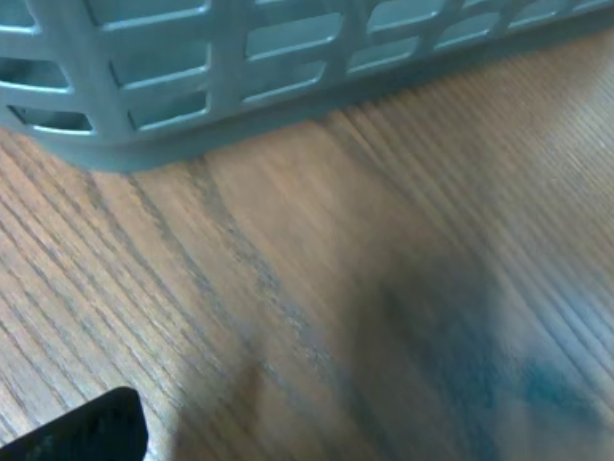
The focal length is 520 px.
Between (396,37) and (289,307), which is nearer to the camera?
(396,37)

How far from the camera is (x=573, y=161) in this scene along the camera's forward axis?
0.230 metres

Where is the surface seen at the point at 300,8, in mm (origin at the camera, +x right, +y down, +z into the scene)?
(-1, -57, 135)

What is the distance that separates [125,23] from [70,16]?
0.037 feet

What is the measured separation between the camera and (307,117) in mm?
216

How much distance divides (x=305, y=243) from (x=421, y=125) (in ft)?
0.254

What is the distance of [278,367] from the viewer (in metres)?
0.181

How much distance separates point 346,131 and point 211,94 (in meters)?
0.077

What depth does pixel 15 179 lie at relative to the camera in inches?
7.70

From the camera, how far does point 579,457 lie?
0.180m

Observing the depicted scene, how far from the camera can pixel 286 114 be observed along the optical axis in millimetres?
202

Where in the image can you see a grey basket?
(271, 29)

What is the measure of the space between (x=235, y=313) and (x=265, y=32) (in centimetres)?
9.3

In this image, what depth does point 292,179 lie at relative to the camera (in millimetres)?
209

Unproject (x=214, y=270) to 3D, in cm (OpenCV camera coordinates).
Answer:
(-3.2, 1.4, 19.1)

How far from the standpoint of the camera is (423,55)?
0.189 metres

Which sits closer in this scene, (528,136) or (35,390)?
(35,390)
